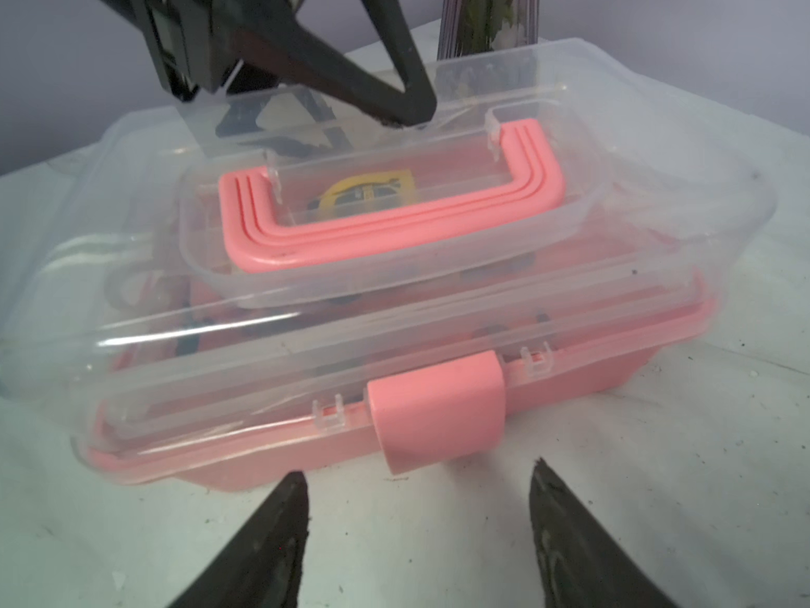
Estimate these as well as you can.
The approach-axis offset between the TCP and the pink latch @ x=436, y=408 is 1.1 in.
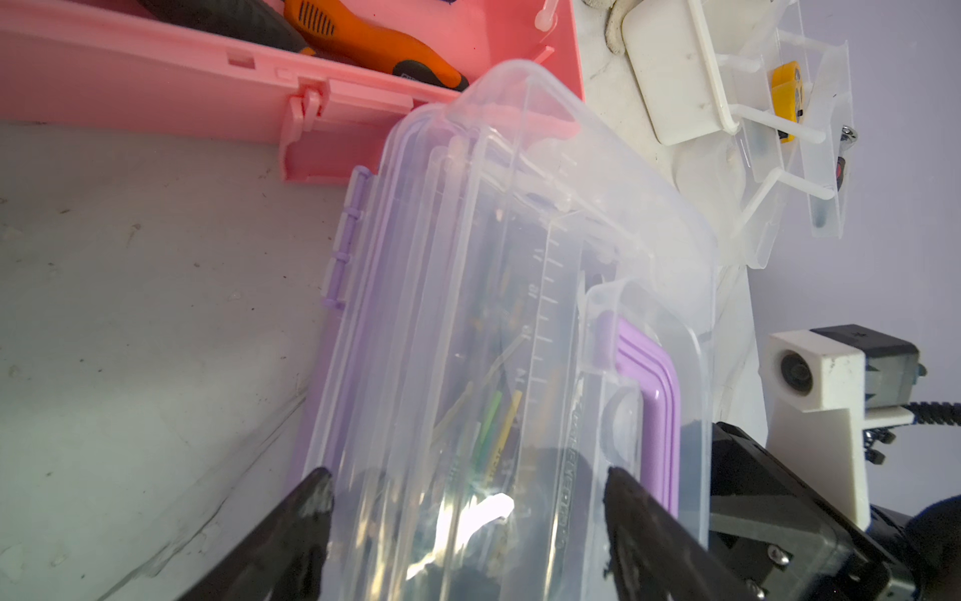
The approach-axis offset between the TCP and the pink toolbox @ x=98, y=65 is 2.0 in.
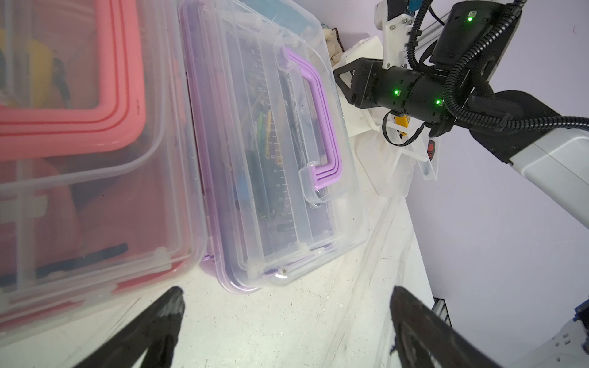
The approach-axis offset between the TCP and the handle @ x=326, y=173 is 4.5 in.
